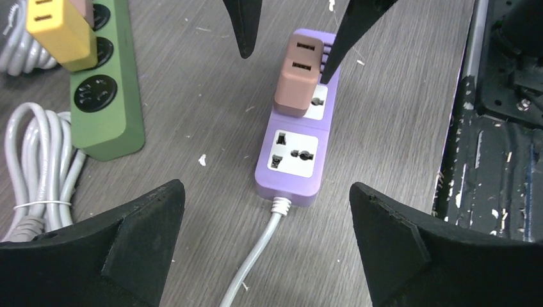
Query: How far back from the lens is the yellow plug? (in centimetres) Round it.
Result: Approx. 20 centimetres.
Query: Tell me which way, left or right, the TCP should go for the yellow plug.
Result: Left.
